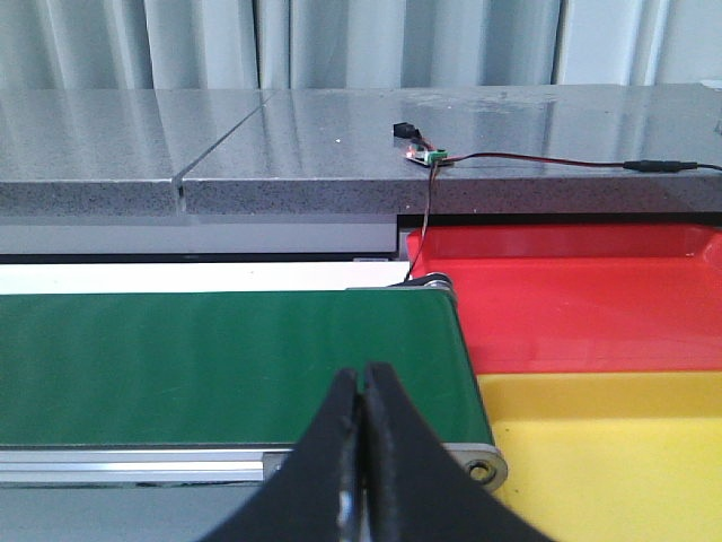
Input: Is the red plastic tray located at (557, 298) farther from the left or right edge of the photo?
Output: Left.
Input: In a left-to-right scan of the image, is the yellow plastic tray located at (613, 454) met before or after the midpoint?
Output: After.
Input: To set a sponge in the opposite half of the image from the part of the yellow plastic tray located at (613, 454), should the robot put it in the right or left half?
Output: Left.
